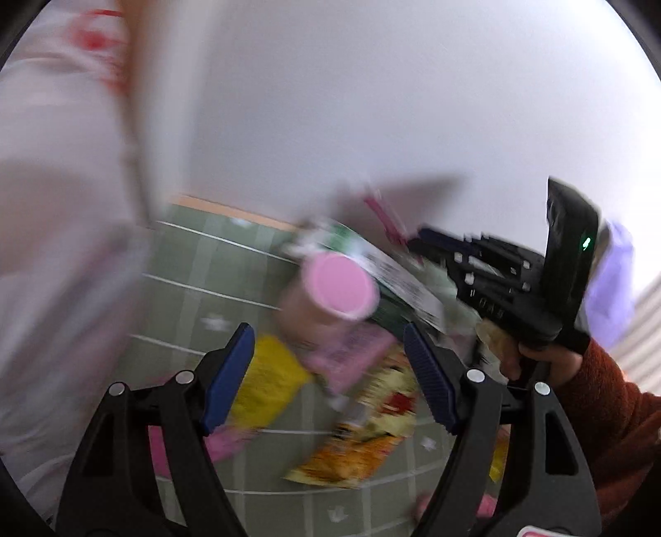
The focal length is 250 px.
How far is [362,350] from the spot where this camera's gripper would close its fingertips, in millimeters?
81

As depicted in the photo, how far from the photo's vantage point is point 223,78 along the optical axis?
0.458 ft

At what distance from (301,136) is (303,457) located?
0.803 feet

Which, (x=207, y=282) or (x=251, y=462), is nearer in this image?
(x=251, y=462)

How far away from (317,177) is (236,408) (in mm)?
194

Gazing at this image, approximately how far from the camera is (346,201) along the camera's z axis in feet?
0.783

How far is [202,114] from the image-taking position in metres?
0.161

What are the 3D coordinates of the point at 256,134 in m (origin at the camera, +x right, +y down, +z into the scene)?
(-0.057, -0.107, 0.182)

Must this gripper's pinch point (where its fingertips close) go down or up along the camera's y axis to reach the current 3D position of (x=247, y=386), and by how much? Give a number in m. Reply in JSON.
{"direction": "down", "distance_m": 0.041}

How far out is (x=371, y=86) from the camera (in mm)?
151

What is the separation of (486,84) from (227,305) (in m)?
0.275

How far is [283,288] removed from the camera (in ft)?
0.707

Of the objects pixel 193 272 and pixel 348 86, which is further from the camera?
pixel 193 272

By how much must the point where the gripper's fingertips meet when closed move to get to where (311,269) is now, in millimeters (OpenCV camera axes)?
(-9, -33, 27)

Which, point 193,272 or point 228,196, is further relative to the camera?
point 228,196

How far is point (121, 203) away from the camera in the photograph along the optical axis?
0.340 ft

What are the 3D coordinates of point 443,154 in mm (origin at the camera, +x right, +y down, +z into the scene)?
(103, -99, 193)

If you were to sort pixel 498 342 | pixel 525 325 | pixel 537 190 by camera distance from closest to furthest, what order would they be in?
1. pixel 525 325
2. pixel 498 342
3. pixel 537 190

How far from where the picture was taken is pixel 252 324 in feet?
0.616

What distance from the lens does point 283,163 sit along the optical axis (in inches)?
8.08

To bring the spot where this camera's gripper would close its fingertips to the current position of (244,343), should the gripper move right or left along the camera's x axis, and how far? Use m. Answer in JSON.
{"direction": "left", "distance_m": 0.035}

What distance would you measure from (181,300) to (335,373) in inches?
5.21

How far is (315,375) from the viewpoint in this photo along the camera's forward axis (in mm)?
184

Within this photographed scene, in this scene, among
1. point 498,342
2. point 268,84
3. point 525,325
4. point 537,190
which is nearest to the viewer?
point 525,325

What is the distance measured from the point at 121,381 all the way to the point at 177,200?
0.564ft

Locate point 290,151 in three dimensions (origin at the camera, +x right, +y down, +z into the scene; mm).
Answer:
(-31, -96, 196)

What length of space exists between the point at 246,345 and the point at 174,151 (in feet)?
0.614
